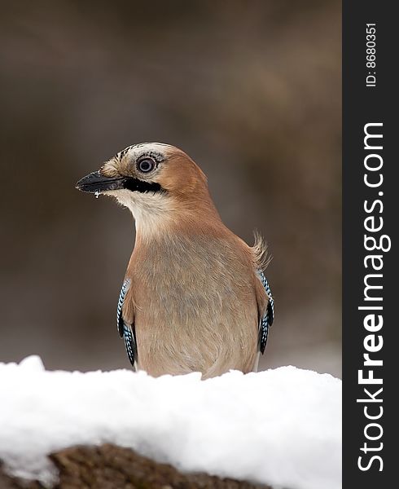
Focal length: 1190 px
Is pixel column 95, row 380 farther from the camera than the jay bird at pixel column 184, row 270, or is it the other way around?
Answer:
jay bird at pixel column 184, row 270
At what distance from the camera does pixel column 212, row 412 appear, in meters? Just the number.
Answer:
0.530
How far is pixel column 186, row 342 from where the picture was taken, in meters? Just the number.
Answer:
0.687
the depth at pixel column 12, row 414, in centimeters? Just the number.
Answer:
50.8
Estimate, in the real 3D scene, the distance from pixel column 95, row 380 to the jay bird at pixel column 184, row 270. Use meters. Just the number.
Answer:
0.173
